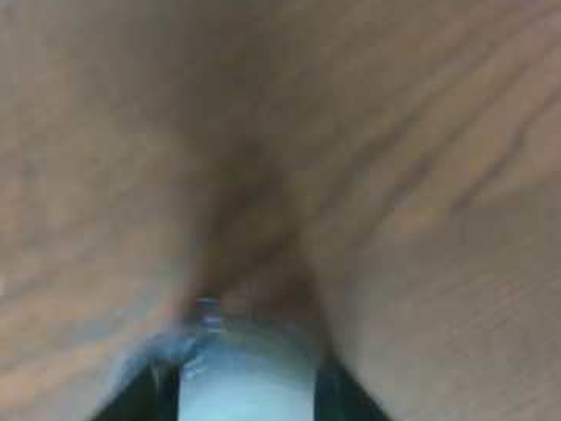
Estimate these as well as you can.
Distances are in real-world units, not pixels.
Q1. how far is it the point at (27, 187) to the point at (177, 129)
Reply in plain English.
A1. As the crow flies, the point at (27, 187) to the point at (177, 129) is 77 mm.

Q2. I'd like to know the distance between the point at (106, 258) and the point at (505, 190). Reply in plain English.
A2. A straight line from the point at (106, 258) to the point at (505, 190) would be 186 mm long.

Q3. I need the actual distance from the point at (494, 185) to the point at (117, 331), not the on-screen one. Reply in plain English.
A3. From the point at (494, 185) to the point at (117, 331) it is 185 mm.

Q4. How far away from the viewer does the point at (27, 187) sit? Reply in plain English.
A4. The camera's distance to the point at (27, 187) comes out to 230 mm.

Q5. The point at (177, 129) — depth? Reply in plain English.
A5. The point at (177, 129) sits 235 mm from the camera.

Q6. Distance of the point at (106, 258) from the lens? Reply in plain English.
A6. The z-distance from the camera to the point at (106, 258) is 229 mm.

